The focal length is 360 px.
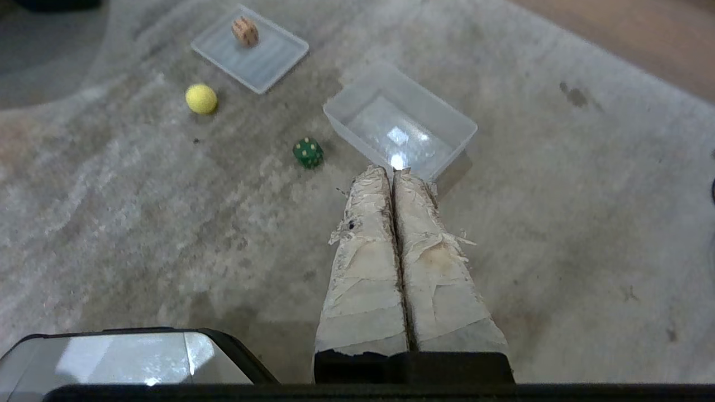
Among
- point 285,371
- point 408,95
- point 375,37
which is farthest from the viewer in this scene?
point 375,37

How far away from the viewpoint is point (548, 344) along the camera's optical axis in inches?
24.44

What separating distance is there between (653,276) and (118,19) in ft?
4.670

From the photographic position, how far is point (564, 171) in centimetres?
73.4

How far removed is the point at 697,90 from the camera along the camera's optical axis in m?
0.787

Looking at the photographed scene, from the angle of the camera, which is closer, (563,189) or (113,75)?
(563,189)

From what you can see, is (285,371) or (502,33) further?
(502,33)

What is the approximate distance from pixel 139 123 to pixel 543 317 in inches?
38.10

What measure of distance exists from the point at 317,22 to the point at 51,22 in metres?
0.776

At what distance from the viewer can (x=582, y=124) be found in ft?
2.530

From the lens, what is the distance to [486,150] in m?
0.761

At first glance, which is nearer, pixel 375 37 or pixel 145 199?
pixel 145 199

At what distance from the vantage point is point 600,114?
30.57 inches

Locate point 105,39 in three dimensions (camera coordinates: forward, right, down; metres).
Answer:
(0.978, -0.696, -0.454)

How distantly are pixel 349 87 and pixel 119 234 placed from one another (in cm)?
58.5

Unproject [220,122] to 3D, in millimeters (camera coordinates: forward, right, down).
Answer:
(841, -324, -191)

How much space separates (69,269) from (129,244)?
0.131m

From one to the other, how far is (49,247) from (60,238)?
0.026 metres

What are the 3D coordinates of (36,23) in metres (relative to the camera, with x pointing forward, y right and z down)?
(1.023, -0.926, -0.519)

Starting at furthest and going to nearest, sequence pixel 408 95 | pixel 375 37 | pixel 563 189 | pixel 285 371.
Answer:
pixel 375 37, pixel 408 95, pixel 563 189, pixel 285 371

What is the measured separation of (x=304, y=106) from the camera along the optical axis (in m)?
0.837

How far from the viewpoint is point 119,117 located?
2.861 feet

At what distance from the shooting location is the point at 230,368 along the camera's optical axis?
1.352 feet
